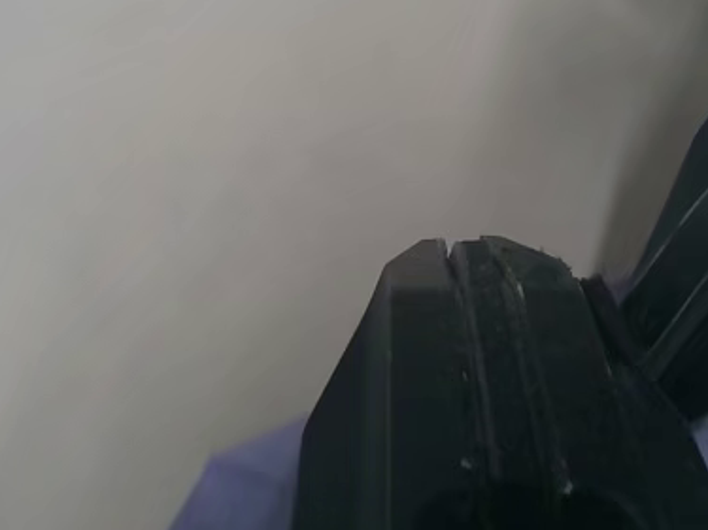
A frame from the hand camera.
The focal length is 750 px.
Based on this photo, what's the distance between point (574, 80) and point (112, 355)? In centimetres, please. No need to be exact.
Approximately 9 centimetres

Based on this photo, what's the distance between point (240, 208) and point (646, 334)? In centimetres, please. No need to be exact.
Approximately 7 centimetres

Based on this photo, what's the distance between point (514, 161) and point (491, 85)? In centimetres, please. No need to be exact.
Approximately 2 centimetres

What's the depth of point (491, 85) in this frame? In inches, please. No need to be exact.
Approximately 5 inches

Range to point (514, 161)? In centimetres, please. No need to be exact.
Approximately 12 centimetres

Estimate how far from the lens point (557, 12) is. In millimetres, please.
Approximately 142 millimetres

